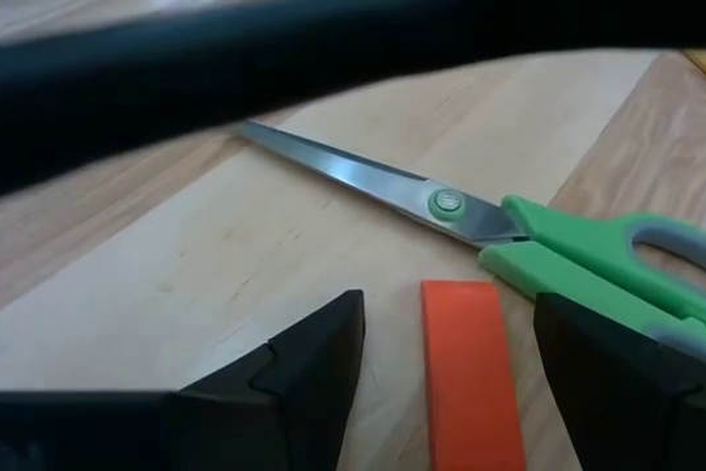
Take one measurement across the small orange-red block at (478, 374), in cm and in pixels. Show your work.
Actual size ≈ 1.9 cm
Opposite edges: (426, 378), (510, 373)
Apparent size = √((510 − 426)² + (378 − 373)²) = 84 px
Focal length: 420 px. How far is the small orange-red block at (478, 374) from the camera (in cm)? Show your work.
Distance from the camera = focal length × actual size / apparent size = 420 × 1.9 / 84 = 9.5 cm
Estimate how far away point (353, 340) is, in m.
0.09
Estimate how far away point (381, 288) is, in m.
0.11
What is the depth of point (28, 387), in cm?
8.5
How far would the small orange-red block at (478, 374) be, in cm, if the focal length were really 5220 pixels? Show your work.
Distance from the camera = focal length × actual size / apparent size = 5220 × 1.9 / 84 = 118.1 cm
